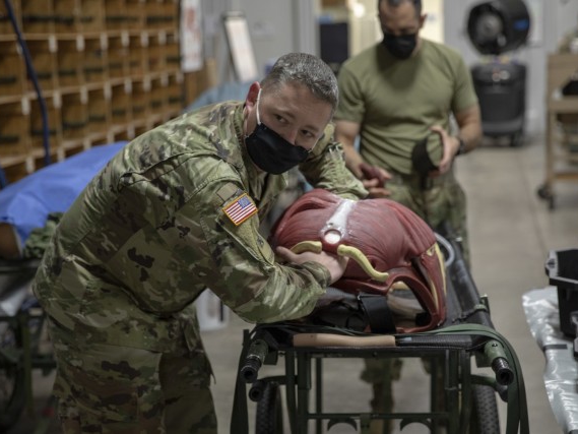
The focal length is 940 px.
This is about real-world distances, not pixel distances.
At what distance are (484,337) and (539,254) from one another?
443cm

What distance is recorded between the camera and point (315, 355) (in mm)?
2195

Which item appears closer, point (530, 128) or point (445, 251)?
point (445, 251)

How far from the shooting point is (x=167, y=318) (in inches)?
90.4

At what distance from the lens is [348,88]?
3.39 meters

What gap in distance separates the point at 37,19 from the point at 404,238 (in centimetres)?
415

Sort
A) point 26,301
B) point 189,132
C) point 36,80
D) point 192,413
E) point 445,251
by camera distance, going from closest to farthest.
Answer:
point 189,132 → point 192,413 → point 445,251 → point 26,301 → point 36,80

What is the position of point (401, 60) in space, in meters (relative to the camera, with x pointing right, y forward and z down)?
(0.41, 3.40, -0.57)

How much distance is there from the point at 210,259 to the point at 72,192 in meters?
1.56

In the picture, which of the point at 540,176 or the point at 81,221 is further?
the point at 540,176

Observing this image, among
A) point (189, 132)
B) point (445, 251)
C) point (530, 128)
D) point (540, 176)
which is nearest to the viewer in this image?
point (189, 132)

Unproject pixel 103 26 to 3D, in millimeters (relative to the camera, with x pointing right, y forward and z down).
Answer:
(-1361, 6861, -1391)

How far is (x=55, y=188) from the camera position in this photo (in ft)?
10.9

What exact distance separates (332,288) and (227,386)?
209 centimetres

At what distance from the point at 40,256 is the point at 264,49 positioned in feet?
25.7

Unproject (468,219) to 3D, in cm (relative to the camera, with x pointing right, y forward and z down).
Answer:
(143, 741, 2)

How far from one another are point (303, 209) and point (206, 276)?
0.48 meters

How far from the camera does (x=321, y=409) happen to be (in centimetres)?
346

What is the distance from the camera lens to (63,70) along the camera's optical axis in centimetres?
629

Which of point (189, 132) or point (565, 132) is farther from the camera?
point (565, 132)

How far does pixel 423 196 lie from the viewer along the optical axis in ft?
11.3

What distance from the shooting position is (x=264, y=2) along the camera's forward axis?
10.6m

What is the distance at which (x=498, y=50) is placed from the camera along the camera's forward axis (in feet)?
32.8
